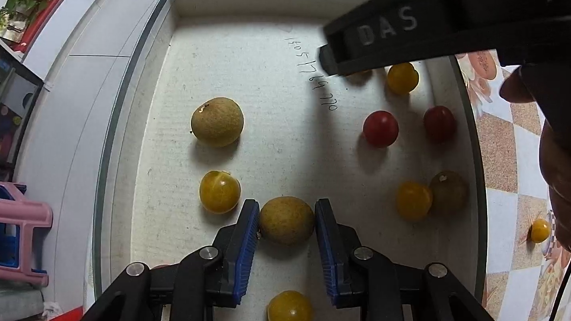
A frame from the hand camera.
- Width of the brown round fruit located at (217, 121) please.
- About 27 mm, judging by the image.
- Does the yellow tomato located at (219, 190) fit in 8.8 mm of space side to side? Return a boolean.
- False
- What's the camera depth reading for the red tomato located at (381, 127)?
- 127 mm, roughly.
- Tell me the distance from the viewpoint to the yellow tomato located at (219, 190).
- Approximately 113 mm.
